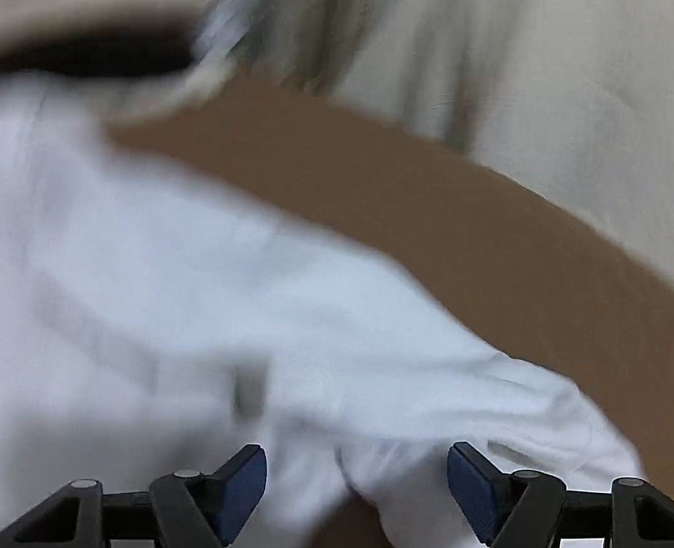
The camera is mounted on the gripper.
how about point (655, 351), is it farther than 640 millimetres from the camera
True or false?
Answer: false
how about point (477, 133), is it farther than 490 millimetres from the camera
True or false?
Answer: true
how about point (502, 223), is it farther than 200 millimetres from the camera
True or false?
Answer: true
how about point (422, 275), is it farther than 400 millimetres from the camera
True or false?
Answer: false
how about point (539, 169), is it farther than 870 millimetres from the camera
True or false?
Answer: false
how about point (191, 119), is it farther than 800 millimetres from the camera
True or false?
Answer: false
